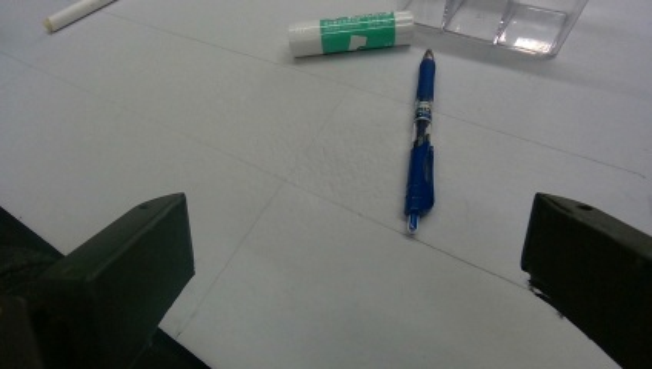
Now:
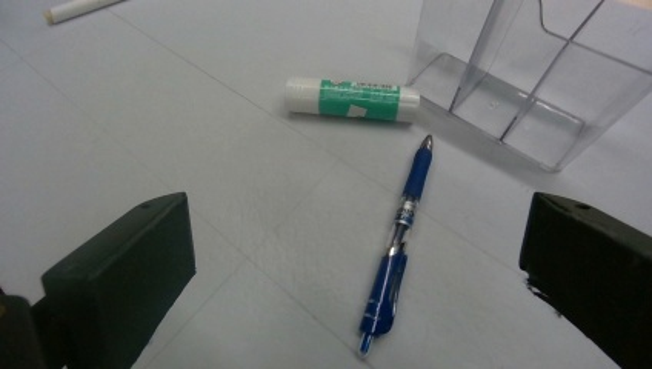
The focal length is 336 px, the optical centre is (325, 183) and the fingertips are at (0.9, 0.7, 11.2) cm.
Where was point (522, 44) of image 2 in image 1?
out of view
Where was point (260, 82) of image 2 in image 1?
[261, 40]
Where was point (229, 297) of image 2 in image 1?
[276, 215]
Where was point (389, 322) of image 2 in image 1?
[431, 198]
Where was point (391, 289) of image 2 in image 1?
[426, 172]
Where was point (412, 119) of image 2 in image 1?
[410, 39]
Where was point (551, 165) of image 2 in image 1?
[544, 53]
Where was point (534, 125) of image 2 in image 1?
[521, 25]
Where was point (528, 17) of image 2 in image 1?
out of view
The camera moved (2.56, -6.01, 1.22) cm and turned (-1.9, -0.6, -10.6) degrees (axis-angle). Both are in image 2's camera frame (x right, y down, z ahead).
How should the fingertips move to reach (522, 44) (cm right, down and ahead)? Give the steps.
Match in image 1: out of view, so can't triangulate
Estimated depth: about 19.7 cm
Right of the camera: about 11.7 cm
Down from the camera: about -8.3 cm
From the fingertips = (right, down, depth) - fingertips = (11.7, -8.3, 19.7) - (0.9, 0.7, 11.2) = (10.8, -9.0, 8.5) cm
Would closing now pinch that exact spot? no
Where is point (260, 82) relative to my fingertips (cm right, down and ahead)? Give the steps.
Match in image 1: (261, 40)
Lens distortion: small
Corrected for the turn = (261, 40) rotated by (1.9, 0.6, 10.6) degrees = (292, 18)
Parallax in y = 18 - 82 = -64 px
Pixels from centre = 18 - 183 = -165 px
Depth = (focal length * move down - pixels from centre * move ahead) / parallax = (336 * (-6.01) - (-165) * 1.22) / (-64) = (-2019.36 - (-201.3)) / (-64) = -1818.06 / (-64) = 28.4 cm
Right of the camera = (x - centre x) * depth / focal length = (260 - 325) * 28.4 / 336 = -5.5 cm
Down from the camera = (y - centre y) * depth / focal length = (82 - 183) * 28.4 / 336 = -8.5 cm
From the fingertips = (right, down, depth) - fingertips = (-5.5, -8.5, 28.4) - (0.9, 0.7, 11.2) = (-6.4, -9.2, 17.2) cm
Would closing now pinch that exact spot? no
